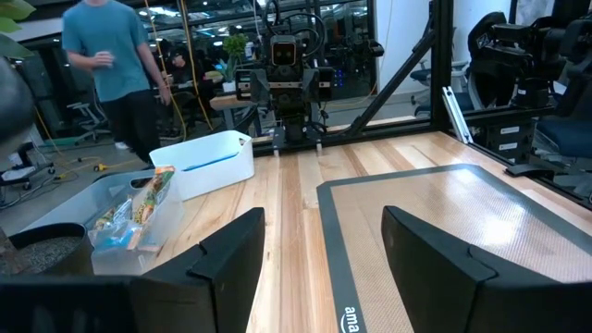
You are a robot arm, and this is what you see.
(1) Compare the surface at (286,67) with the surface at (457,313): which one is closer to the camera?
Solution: The nearer one is the surface at (457,313).
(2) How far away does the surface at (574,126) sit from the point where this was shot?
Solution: I'd estimate 57.4 in.
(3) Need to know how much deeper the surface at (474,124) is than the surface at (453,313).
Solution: Around 25.4 in deeper.
